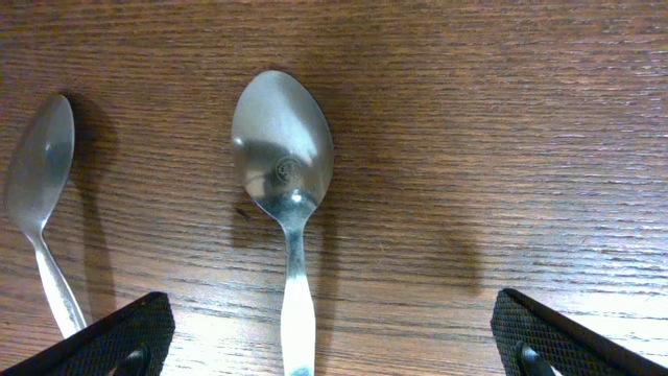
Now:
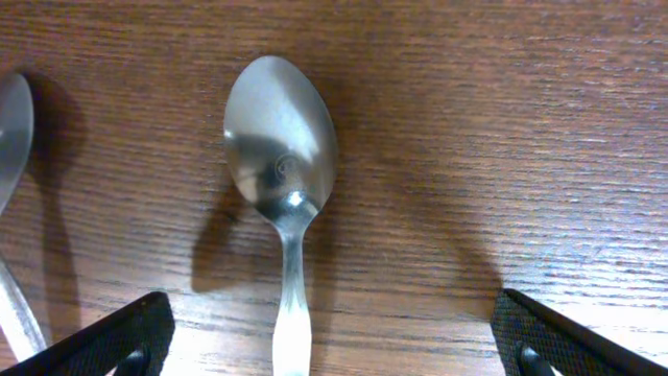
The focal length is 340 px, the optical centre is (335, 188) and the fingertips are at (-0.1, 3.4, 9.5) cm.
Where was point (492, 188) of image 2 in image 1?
[478, 183]
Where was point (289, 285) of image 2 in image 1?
[293, 274]
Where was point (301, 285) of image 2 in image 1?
[303, 274]
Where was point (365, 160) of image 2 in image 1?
[360, 160]
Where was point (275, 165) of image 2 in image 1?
[276, 167]
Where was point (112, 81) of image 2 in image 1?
[138, 98]
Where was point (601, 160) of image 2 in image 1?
[581, 154]
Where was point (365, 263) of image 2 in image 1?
[363, 254]
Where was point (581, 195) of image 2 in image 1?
[564, 188]
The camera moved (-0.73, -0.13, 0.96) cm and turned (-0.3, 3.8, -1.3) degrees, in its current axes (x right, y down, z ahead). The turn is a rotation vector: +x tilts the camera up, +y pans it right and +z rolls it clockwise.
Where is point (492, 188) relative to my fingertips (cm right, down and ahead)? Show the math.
Match in image 1: (478, 183)
Lens distortion: small
With the camera's turn undone = (478, 183) rotated by (0.3, -3.8, 1.3) degrees = (452, 184)
Parallax in x = 452 - 492 = -40 px
Pixels from centre = 452 - 335 = 117 px
Depth = (focal length * move right - pixels from centre * move ahead) / parallax = (340 * (-0.73) - 117 * 0.96) / (-40) = (-248.2 - 112.32) / (-40) = -360.52 / (-40) = 9.0 cm
Right of the camera = (x - centre x) * depth / focal length = (492 - 335) * 9.0 / 340 = 4.2 cm
Down from the camera = (y - centre y) * depth / focal length = (188 - 188) * 9.0 / 340 = 0.0 cm
Offset = (right, down, depth) - fingertips = (4.2, 0.0, 9.0) - (-0.1, 3.4, 9.5) = (4.3, -3.4, -0.5) cm
Between the fingers? no
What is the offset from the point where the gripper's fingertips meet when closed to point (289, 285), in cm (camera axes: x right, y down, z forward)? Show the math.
Match in image 1: (293, 274)
Lens distortion: small
With the camera's turn undone = (293, 274) rotated by (0.3, -3.8, 1.3) degrees = (268, 272)
Parallax in x = 268 - 289 = -21 px
Pixels from centre = 268 - 335 = -67 px
Depth = (focal length * move right - pixels from centre * move ahead) / parallax = (340 * (-0.73) - (-67) * 0.96) / (-21) = (-248.2 - (-64.32)) / (-21) = -183.88 / (-21) = 8.8 cm
Right of the camera = (x - centre x) * depth / focal length = (289 - 335) * 8.8 / 340 = -1.2 cm
Down from the camera = (y - centre y) * depth / focal length = (285 - 188) * 8.8 / 340 = 2.5 cm
Offset = (right, down, depth) - fingertips = (-1.2, 2.5, 8.8) - (-0.1, 3.4, 9.5) = (-1.1, -0.9, -0.7) cm
Between the fingers? maybe
